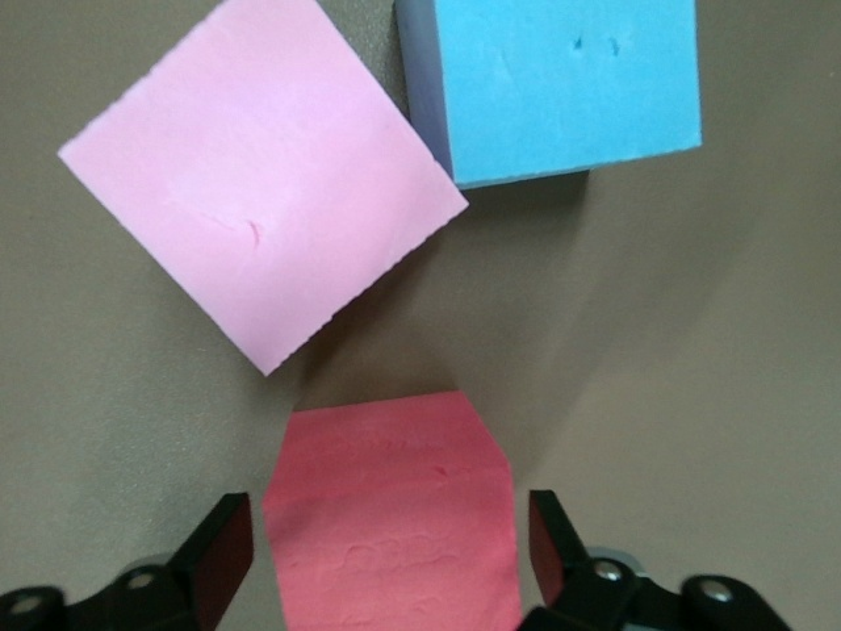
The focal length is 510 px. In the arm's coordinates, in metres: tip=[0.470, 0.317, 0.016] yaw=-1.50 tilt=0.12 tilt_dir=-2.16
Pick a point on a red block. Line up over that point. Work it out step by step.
Red block: at (394, 512)
Where the gripper would land: (390, 502)
Error right in the picture ≈ -0.001 m
Error up in the picture ≈ 0.019 m
Picture right, in the arm's axes = (cos(yaw), sin(yaw)) = (cos(-1.50), sin(-1.50)) = (0.071, -0.997)
Picture up, in the arm's axes = (-sin(yaw), cos(yaw)) = (0.997, 0.071)
Move = error right × picture right + error up × picture up = -0.001 × (0.071, -0.997) + 0.019 × (0.997, 0.071) = (0.019, 0.002) m
Target = tip + move = (0.470, 0.317) + (0.019, 0.002) = (0.489, 0.319) m
Distance to move = √(0.019² + 0.002²) = 0.019 m
Lined up already (within 0.02 m)? 0.019 < 0.02, so yes
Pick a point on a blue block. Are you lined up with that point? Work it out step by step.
Blue block: at (552, 80)
Where the gripper would land: (390, 502)
Error right in the picture ≈ 0.035 m
Error up in the picture ≈ 0.119 m
Picture right, in the arm's axes = (cos(yaw), sin(yaw)) = (cos(-1.50), sin(-1.50)) = (0.071, -0.997)
Picture up, in the arm's axes = (-sin(yaw), cos(yaw)) = (0.997, 0.071)
Move = error right × picture right + error up × picture up = 0.035 × (0.071, -0.997) + 0.119 × (0.997, 0.071) = (0.121, -0.026) m
Target = tip + move = (0.470, 0.317) + (0.121, -0.026) = (0.591, 0.291) m
Distance to move = √(0.121² + (-0.026)²) = 0.124 m
Lined up (within 0.02 m)? 0.124 ≥ 0.02, so no
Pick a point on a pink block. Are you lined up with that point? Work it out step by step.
Pink block: at (263, 179)
Where the gripper would land: (390, 502)
Error right in the picture ≈ -0.026 m
Error up in the picture ≈ 0.098 m
Picture right, in the arm's axes = (cos(yaw), sin(yaw)) = (cos(-1.50), sin(-1.50)) = (0.071, -0.997)
Picture up, in the arm's axes = (-sin(yaw), cos(yaw)) = (0.997, 0.071)
Move = error right × picture right + error up × picture up = -0.026 × (0.071, -0.997) + 0.098 × (0.997, 0.071) = (0.096, 0.033) m
Target = tip + move = (0.470, 0.317) + (0.096, 0.033) = (0.566, 0.350) m
Distance to move = √(0.096² + 0.033²) = 0.102 m
Lined up (within 0.02 m)? 0.102 ≥ 0.02, so no
